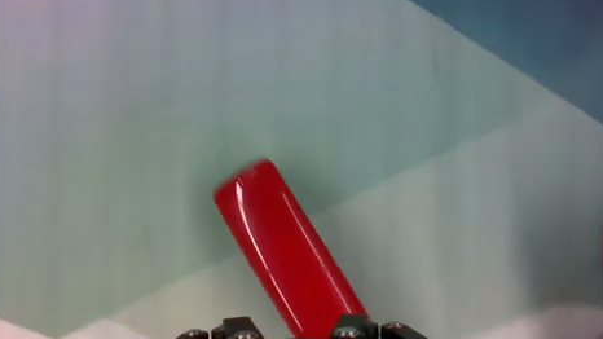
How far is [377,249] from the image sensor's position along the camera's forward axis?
0.405 metres

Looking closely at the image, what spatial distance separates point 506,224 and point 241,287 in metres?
0.188

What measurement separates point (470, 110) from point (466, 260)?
103 millimetres

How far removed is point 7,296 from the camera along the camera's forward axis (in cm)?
41.6

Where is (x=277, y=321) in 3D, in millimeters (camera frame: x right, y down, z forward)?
(-17, 107, 408)

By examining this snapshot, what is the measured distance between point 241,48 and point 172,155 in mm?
90

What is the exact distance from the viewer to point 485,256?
402mm

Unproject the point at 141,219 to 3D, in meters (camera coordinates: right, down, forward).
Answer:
(-0.113, 0.035, 0.412)

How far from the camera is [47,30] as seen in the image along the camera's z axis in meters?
0.417

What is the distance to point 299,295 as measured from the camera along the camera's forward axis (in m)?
0.378

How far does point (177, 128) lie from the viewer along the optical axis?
1.351 ft

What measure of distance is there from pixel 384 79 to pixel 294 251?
134 mm

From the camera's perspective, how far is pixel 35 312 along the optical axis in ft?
1.361

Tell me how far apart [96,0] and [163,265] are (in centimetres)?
19.3

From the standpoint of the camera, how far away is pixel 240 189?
15.03 inches

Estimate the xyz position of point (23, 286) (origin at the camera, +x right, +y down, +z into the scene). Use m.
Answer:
(-0.197, 0.083, 0.415)

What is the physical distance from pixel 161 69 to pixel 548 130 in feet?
0.888

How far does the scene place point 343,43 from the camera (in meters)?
0.407
